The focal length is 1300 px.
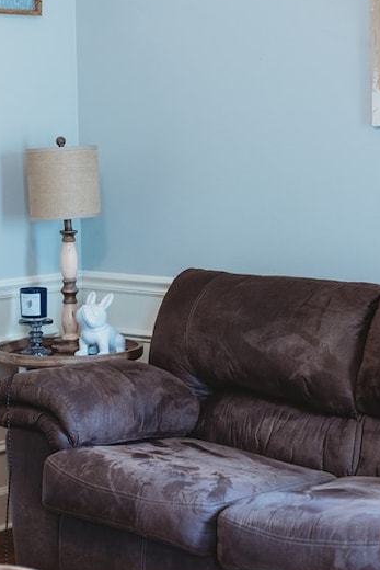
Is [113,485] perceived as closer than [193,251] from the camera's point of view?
Yes

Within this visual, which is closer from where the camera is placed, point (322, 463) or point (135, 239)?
point (322, 463)

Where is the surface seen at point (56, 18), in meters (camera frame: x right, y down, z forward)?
(-0.49, -0.97, 4.77)

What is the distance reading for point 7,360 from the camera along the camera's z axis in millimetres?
4265

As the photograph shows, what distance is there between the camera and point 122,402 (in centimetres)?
380

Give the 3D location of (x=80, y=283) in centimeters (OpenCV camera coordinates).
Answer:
(-41, -1, 492)

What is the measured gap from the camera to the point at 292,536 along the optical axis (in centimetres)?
305

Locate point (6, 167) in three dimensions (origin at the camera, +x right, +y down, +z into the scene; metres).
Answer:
(-0.65, -0.41, 4.61)

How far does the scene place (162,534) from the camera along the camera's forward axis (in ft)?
10.8

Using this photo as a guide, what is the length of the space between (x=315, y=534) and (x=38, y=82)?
230 cm

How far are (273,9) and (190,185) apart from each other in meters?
0.69

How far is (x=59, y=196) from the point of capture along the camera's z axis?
171 inches

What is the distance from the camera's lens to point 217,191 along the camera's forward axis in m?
4.46

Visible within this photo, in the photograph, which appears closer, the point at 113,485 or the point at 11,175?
the point at 113,485

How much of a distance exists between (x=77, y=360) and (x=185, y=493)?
1.00 m

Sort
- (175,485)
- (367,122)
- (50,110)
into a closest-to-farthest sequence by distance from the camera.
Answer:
(175,485)
(367,122)
(50,110)

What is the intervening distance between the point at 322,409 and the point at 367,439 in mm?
169

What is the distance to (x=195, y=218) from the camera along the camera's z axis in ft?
14.9

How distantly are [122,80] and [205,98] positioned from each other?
405mm

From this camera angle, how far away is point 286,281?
3949mm

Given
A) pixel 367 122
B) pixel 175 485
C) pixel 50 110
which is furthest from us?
pixel 50 110

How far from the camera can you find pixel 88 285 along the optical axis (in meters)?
4.91

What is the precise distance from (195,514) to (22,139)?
6.18ft
